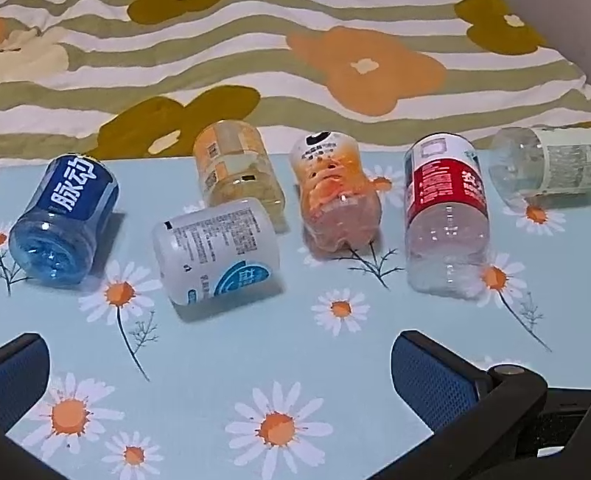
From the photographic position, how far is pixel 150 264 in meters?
0.41

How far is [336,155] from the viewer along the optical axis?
41.8 cm

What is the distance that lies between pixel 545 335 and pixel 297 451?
20.4 cm

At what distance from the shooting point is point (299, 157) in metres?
0.44

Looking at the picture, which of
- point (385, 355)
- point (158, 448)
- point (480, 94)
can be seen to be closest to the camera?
point (158, 448)

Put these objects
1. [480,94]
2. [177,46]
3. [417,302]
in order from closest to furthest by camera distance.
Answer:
1. [417,302]
2. [480,94]
3. [177,46]

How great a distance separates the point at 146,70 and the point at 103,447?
2.582ft

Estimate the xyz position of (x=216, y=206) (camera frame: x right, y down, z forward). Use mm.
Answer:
(-58, -25, 399)

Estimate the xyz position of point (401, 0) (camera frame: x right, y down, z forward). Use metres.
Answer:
(0.256, -0.538, 1.156)

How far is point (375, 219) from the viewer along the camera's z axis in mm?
403

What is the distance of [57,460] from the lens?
296 mm

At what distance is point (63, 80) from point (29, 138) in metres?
0.17

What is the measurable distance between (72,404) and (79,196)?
14.9 cm

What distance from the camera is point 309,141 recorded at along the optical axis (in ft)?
1.42

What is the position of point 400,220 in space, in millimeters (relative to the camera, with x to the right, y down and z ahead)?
(87, -16, 450)

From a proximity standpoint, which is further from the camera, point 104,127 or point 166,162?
point 104,127

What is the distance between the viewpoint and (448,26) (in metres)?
1.07

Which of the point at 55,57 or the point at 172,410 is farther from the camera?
the point at 55,57

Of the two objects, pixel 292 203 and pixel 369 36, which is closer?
pixel 292 203

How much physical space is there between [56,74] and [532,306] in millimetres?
890

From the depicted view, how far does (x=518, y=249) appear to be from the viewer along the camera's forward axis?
43.4 cm

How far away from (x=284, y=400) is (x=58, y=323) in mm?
170

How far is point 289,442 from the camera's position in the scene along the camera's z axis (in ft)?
1.05
